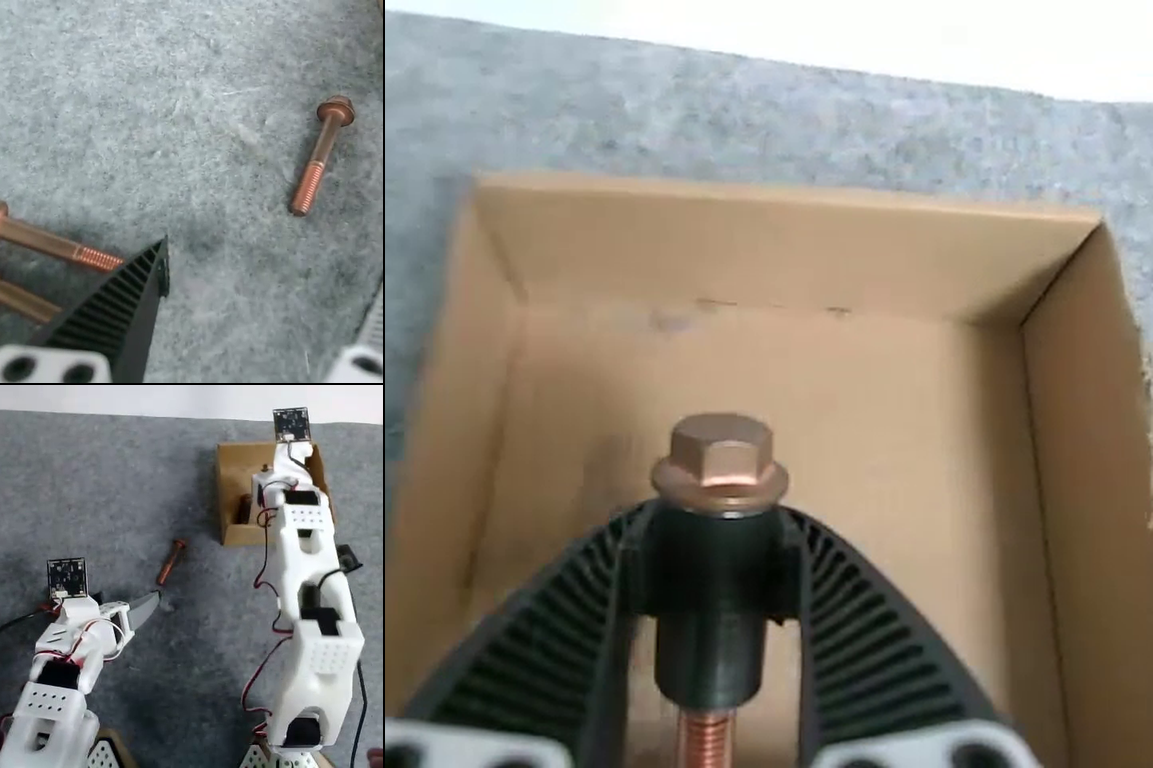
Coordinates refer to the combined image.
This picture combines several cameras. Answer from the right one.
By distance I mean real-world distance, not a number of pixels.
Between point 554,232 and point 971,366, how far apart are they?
12.3 centimetres

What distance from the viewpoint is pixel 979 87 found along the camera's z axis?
0.854 feet

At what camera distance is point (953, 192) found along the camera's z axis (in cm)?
24.0

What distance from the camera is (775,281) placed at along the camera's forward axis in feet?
0.666

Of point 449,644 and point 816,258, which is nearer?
point 449,644

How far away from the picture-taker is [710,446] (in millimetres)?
108

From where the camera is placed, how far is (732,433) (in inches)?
4.40

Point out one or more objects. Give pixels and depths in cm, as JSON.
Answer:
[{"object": "copper-coloured bolt", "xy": [719, 462], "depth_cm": 10.9}, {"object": "smooth black cylindrical sleeve", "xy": [714, 607], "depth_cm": 11.2}]

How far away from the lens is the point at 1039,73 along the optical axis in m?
0.257

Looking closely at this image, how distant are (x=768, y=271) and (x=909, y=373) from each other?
5.1 cm

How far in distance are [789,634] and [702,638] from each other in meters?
0.071

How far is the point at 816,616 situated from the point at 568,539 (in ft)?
0.344

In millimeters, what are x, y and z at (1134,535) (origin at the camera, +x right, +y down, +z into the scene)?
(78, 32, 156)

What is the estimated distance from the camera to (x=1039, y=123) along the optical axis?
25.5 cm

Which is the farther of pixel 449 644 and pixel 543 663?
pixel 449 644

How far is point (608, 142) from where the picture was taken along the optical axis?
23.8cm

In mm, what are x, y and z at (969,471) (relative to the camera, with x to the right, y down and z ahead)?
(56, 24, 201)

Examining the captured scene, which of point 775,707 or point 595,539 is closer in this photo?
point 595,539
